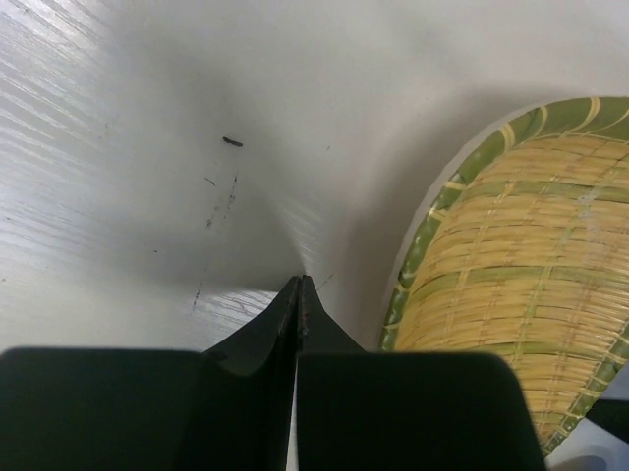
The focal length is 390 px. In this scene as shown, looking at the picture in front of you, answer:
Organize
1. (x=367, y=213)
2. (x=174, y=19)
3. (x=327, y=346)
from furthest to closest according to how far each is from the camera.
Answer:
1. (x=367, y=213)
2. (x=174, y=19)
3. (x=327, y=346)

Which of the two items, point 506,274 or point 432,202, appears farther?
point 506,274

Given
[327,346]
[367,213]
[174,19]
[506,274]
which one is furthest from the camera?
[506,274]

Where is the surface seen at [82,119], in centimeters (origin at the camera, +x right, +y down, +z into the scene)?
(-6.3, -3.3, 10.3)

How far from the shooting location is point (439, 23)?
0.126 m

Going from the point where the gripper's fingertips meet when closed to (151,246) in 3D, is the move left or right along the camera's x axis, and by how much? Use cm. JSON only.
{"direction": "left", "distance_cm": 4.7}

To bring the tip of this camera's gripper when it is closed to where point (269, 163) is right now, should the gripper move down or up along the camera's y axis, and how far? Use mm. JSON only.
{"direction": "up", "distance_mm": 42}

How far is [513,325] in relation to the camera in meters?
0.195

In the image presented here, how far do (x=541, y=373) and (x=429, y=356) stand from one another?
0.219 metres

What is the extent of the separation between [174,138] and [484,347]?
0.172m

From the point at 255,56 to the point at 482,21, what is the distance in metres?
0.080

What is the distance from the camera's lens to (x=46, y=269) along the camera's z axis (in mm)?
117

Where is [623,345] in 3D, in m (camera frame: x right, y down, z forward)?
(0.167, 0.058, 0.206)

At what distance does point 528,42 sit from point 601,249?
0.356 feet

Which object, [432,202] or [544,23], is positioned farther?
[544,23]

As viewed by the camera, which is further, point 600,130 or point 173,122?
point 600,130

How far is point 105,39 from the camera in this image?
98mm

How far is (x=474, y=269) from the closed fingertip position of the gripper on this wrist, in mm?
81

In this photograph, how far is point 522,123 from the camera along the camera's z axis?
11.2 cm

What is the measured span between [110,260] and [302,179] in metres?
0.067

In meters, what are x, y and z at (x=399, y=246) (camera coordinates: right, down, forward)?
(0.035, 0.003, 0.160)

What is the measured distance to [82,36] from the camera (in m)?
0.096

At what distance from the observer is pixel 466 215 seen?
15.4 cm

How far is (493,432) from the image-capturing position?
30mm

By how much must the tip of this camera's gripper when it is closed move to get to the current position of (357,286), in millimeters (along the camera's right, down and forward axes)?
(24, 3, 12)

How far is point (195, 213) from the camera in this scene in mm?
125

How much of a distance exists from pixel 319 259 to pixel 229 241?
0.036 m
